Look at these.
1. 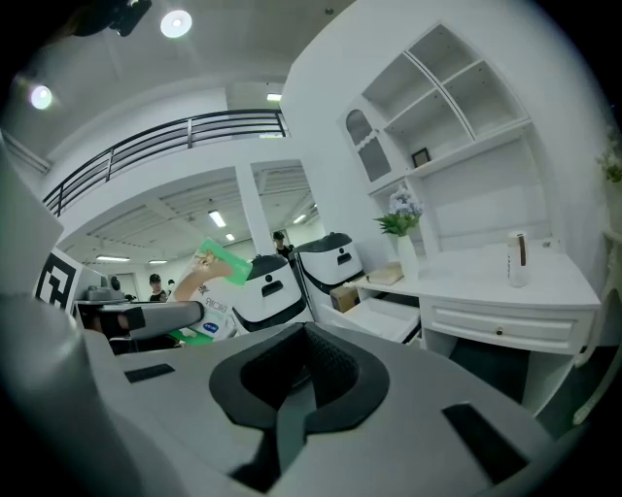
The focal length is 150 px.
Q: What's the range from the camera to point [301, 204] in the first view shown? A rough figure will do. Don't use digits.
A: Four hundred fifty-three centimetres
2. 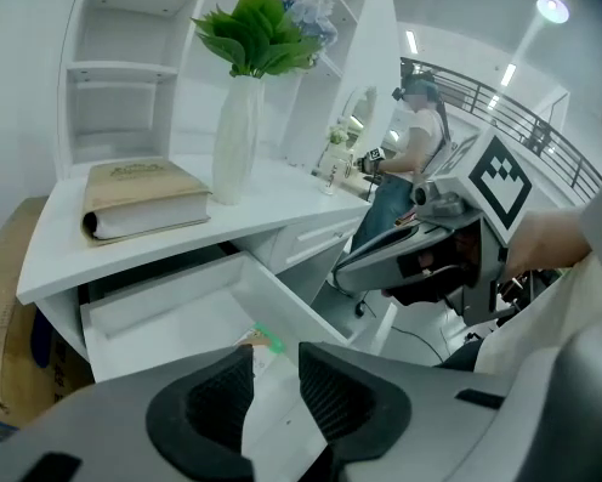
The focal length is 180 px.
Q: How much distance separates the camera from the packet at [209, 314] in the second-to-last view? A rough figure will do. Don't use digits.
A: Fourteen centimetres
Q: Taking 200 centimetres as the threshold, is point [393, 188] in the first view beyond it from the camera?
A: No
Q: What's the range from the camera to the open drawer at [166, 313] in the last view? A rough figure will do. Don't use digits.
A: Twenty-eight centimetres
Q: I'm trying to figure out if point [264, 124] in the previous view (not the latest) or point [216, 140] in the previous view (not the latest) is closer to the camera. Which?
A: Point [216, 140] in the previous view (not the latest)
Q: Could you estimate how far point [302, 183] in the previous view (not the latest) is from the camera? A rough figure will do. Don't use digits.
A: Three hundred forty-five centimetres
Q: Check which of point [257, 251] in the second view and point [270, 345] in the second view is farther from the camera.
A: Point [257, 251] in the second view
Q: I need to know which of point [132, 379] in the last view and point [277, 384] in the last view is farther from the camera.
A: Point [277, 384] in the last view
